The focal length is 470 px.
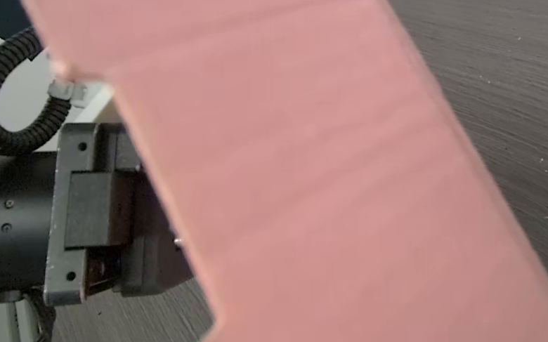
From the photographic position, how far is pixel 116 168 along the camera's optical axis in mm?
216

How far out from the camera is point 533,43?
0.459 metres

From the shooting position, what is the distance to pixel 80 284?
0.675 ft

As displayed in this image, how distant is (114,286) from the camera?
9.08 inches

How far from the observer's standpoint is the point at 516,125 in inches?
15.90

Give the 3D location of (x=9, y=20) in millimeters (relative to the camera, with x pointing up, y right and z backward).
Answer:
(160, -276, -588)

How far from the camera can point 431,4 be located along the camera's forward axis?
2.033 ft

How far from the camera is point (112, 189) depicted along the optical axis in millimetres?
210

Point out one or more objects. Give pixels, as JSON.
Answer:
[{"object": "pink panel", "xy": [308, 141]}]

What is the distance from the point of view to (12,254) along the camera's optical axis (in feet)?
0.770

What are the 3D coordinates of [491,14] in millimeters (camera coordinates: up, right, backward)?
(183, 270, -533)
